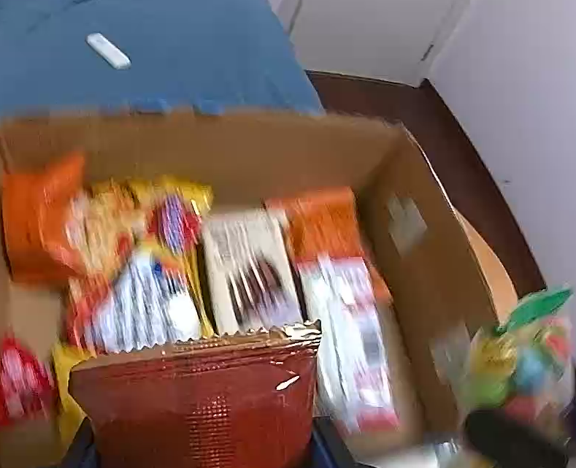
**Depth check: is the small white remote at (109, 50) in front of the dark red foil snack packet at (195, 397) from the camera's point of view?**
no

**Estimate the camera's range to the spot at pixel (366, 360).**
around 32.1 centimeters

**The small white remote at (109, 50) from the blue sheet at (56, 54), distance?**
around 13.7 centimeters

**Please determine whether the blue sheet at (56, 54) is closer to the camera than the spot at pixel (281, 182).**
no

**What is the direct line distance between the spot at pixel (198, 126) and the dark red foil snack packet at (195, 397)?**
around 24.8 centimeters

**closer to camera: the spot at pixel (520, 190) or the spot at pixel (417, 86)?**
the spot at pixel (520, 190)

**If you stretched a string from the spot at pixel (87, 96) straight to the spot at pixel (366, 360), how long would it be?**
around 89.5 centimeters

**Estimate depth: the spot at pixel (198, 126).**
around 32.3 centimeters

